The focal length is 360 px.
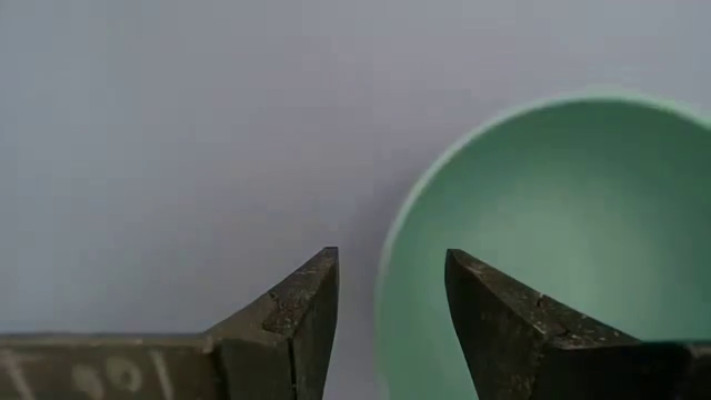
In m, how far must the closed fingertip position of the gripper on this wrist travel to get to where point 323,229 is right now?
0.069

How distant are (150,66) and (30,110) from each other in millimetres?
61

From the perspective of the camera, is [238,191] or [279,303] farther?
[238,191]

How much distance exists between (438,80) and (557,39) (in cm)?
6.7

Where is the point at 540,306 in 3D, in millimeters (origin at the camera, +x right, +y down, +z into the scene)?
(35, 20, 68)

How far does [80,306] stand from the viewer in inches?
6.60

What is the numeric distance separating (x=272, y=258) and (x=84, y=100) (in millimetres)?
121

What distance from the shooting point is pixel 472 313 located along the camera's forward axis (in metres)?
0.085

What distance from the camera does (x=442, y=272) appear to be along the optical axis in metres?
0.166

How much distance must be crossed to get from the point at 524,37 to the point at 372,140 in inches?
3.78

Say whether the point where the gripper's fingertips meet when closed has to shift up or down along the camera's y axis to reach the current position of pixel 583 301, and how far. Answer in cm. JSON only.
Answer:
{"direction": "down", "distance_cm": 2.8}

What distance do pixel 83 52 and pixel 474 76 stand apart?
0.641 ft

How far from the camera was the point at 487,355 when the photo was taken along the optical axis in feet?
0.258

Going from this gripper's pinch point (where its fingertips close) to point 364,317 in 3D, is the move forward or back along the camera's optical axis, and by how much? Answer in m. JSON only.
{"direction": "forward", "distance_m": 0.062}

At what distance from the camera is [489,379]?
78 millimetres

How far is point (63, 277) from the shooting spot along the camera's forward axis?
168 millimetres

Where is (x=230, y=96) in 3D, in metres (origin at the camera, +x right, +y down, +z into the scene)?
(-0.062, -0.052, 0.177)

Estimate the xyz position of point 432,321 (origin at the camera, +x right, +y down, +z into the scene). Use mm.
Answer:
(34, 53, 159)

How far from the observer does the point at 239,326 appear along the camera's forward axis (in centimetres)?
6.2

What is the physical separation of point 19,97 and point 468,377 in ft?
0.814

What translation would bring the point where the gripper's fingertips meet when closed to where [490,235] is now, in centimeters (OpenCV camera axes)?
(5.3, -0.3, 6.0)

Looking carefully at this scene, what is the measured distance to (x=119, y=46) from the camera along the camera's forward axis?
177 millimetres

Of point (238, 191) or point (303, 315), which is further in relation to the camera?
point (238, 191)

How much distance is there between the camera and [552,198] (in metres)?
0.167

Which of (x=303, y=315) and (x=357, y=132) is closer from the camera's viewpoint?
(x=303, y=315)
